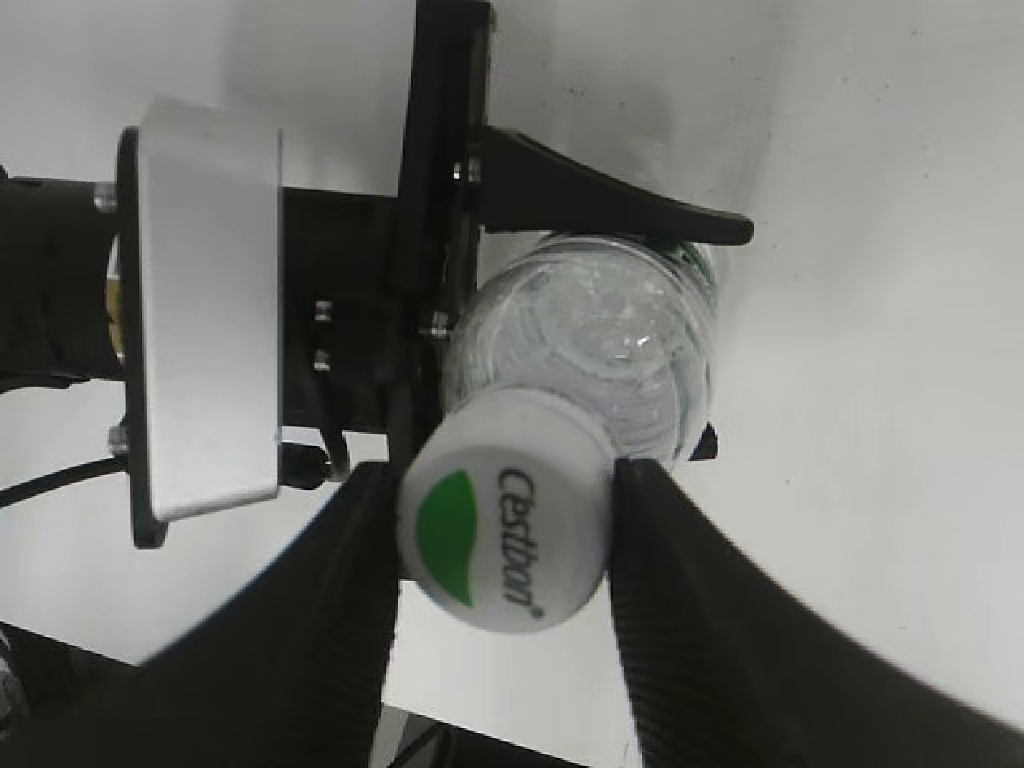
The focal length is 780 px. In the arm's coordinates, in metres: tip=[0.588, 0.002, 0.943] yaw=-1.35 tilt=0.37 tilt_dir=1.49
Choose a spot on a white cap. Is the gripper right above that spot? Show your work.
White cap: pixel (506, 492)
Spot straight below the gripper: (508, 519)
Error right in the image: about 0.005 m
Error up in the image: about 0.013 m
Image right, in the arm's axes = (cos(yaw), sin(yaw)) = (cos(-1.35), sin(-1.35)) = (0.219, -0.976)
Image up, in the arm's axes = (-sin(yaw), cos(yaw)) = (0.976, 0.219)
Move = error right * image right + error up * image up = 0.005 * (0.219, -0.976) + 0.013 * (0.976, 0.219) = (0.014, -0.002) m
New position = tip + move = (0.588, 0.002) + (0.014, -0.002) = (0.602, 0.000) m
Length of the move = sqrt(0.014^2 + (-0.002)^2) = 0.014 m
Lined up (within 0.02 m)? 0.014 < 0.02, so yes
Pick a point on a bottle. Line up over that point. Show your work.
Bottle: pixel (578, 360)
Spot straight below the gripper: (508, 519)
Error right in the image: about 0.003 m
Error up in the image: about 0.016 m
Image right, in the arm's axes = (cos(yaw), sin(yaw)) = (cos(-1.35), sin(-1.35)) = (0.219, -0.976)
Image up, in the arm's axes = (-sin(yaw), cos(yaw)) = (0.976, 0.219)
Move = error right * image right + error up * image up = 0.003 * (0.219, -0.976) + 0.016 * (0.976, 0.219) = (0.016, 0.001) m
New position = tip + move = (0.588, 0.002) + (0.016, 0.001) = (0.604, 0.003) m
Length of the move = sqrt(0.016^2 + 0.001^2) = 0.016 m
Already lined up (within 0.02 m)? 0.016 < 0.02, so yes
